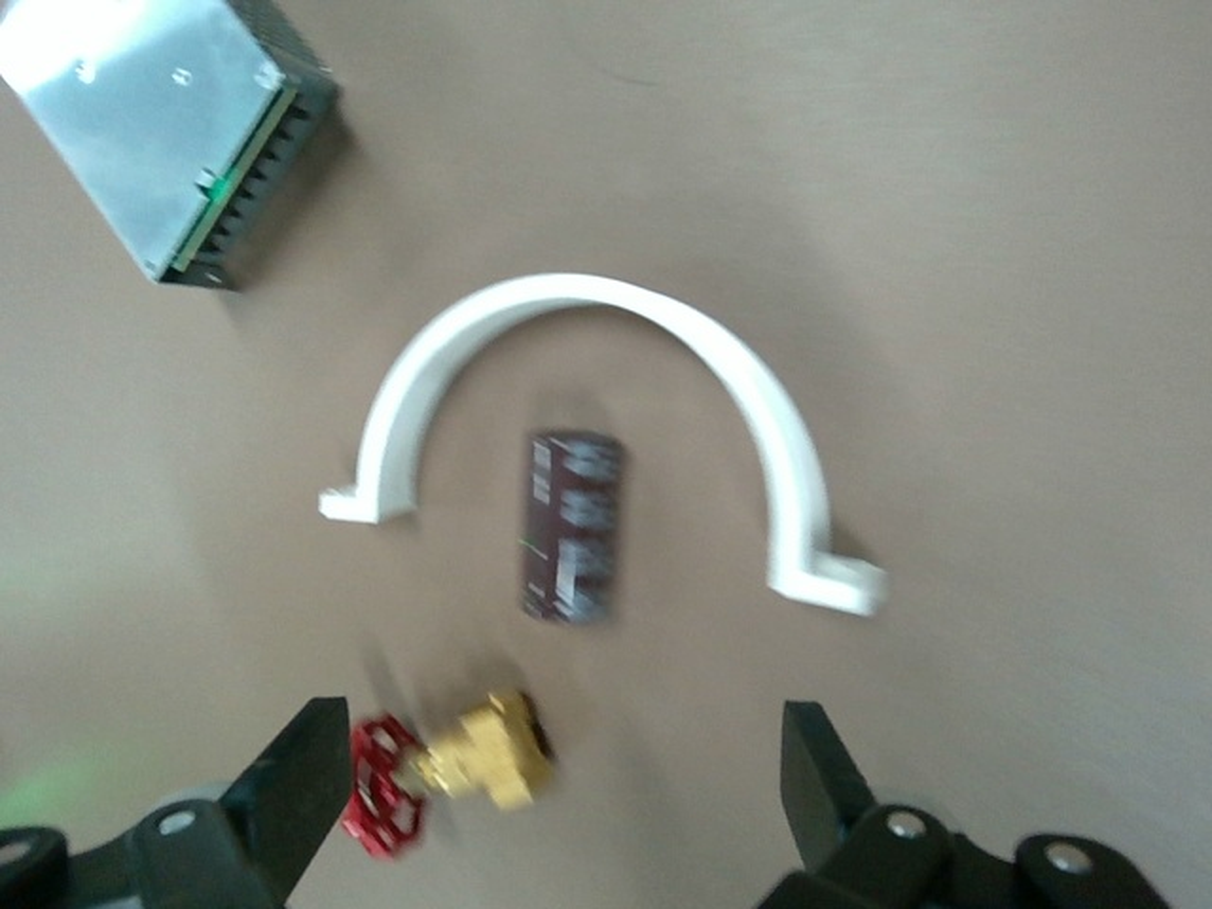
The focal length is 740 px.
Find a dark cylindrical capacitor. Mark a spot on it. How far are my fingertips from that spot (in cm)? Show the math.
Where the fingertips would meet: pixel (565, 740), depth ≈ 16.4 cm
Dark cylindrical capacitor: pixel (572, 525), depth ≈ 23.8 cm
Ahead = object depth - fingertip depth = 23.8 - 16.4 = 7.4 cm
Right of the fingertips ≈ -0.2 cm
Down from the fingertips ≈ -4.2 cm
Distance = √(ahead² + right² + down²) = √(7.4² + (-0.2)² + (-4.2)²) = 8.5 cm
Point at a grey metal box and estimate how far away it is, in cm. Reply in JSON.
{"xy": [165, 129], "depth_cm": 26.7}
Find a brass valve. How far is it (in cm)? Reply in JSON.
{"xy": [455, 762], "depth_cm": 26.7}
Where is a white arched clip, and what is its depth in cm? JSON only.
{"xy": [591, 292], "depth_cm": 23.0}
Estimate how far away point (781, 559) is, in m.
0.22
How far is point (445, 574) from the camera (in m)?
0.29
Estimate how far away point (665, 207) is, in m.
0.24
